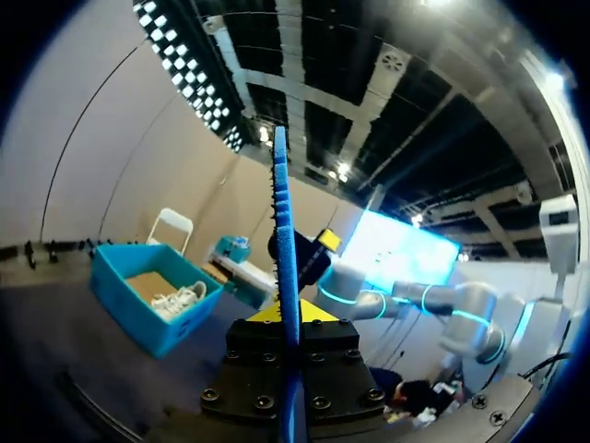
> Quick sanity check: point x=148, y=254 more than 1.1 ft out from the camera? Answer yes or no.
Yes.
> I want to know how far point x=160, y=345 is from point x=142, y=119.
It's about 6.0 ft.
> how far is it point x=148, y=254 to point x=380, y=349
Just about 8.2 ft.
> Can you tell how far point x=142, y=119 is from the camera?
I'd estimate 3.8 ft.
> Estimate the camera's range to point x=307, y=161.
Looks like 21.5 ft.
